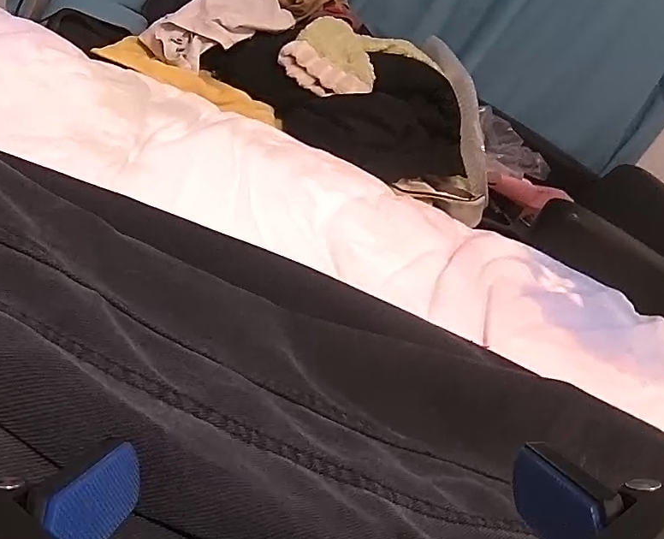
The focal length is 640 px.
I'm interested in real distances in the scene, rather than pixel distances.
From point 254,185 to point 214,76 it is sixty-nine centimetres.
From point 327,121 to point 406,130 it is fourteen centimetres.
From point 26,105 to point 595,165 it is one hundred eighty-three centimetres.
